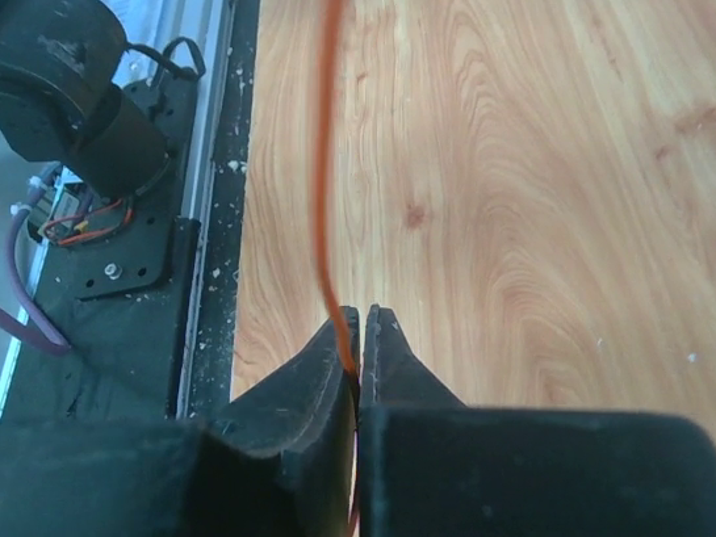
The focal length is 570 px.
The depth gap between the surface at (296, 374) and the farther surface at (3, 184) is thirty-eight centimetres.
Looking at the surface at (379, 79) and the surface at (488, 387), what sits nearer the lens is the surface at (488, 387).
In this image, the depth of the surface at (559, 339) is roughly twenty-seven centimetres.
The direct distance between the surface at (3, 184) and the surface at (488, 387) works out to forty-three centimetres.
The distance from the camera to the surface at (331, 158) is thirty-eight centimetres.
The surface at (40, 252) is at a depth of forty-two centimetres.
